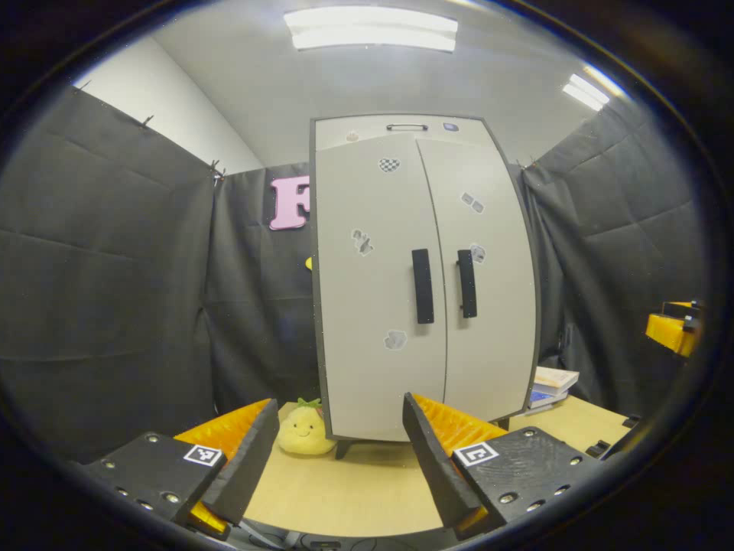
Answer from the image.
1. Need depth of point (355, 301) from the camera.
0.557 metres.
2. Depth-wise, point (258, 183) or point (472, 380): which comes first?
Point (472, 380).
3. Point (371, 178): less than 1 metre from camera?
Yes.
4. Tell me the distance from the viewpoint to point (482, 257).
0.535 metres.
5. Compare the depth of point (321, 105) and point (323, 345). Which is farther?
Point (321, 105).
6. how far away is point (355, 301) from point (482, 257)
0.325 metres.
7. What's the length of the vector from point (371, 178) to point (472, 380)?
0.623 metres.
